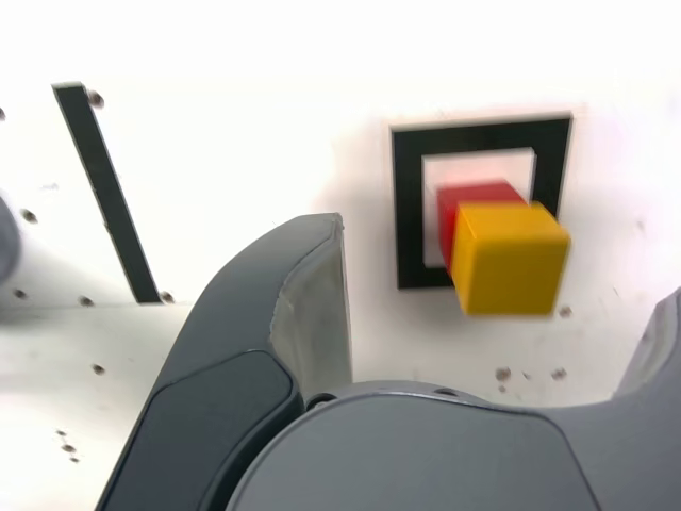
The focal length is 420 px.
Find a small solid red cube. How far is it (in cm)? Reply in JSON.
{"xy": [495, 191], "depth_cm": 23.1}
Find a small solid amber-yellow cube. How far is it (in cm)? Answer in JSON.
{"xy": [509, 254], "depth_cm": 17.7}
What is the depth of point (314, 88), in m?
0.23
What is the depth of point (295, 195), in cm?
25.5
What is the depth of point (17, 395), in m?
0.36
